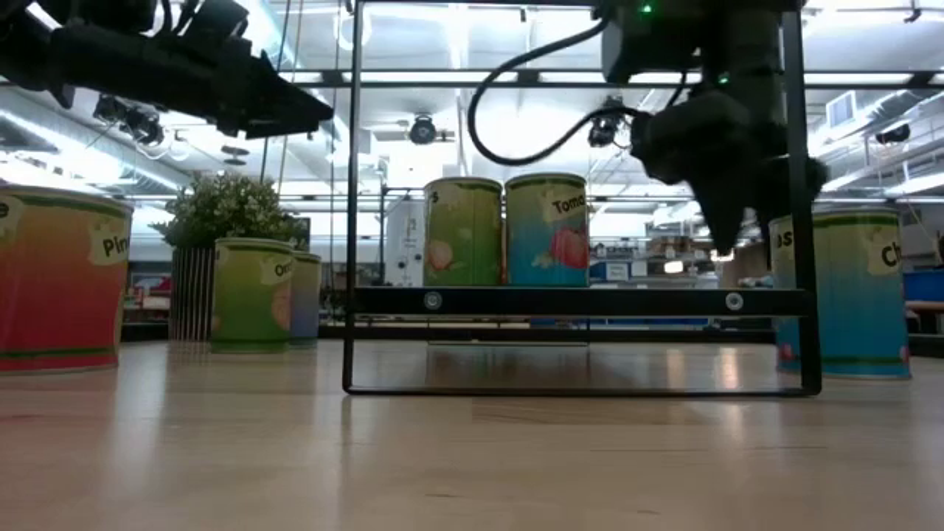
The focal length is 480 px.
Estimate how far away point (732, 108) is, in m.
0.29
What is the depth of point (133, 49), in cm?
39.7
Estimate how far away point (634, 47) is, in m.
0.36
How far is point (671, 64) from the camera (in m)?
0.37
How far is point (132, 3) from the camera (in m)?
0.41
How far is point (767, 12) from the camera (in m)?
0.35
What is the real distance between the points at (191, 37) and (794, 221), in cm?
52.2
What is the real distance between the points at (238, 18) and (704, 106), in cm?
39.7
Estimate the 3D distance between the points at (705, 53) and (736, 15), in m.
0.03
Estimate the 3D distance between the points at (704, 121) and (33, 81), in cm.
53.6
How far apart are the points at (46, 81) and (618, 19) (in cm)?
44.6
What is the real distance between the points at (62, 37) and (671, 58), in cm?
47.5
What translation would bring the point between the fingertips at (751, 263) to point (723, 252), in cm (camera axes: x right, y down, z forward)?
-3.4, -0.7, -2.6
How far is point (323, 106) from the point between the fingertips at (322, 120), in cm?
4.7
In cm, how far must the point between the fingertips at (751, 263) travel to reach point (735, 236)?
4.8
